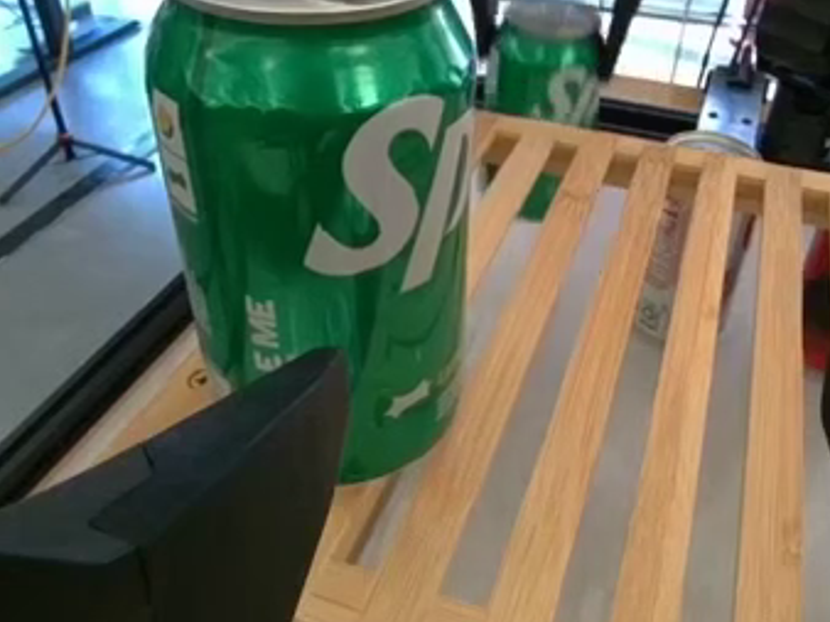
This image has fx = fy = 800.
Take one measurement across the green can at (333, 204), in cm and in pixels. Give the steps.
Physical size ≈ 6.1 cm
Endpoints: (173, 204), (467, 204)
Apparent size = 467 − 173 = 294 px
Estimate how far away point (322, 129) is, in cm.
14.0
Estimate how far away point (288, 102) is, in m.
0.14
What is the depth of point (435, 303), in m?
0.18
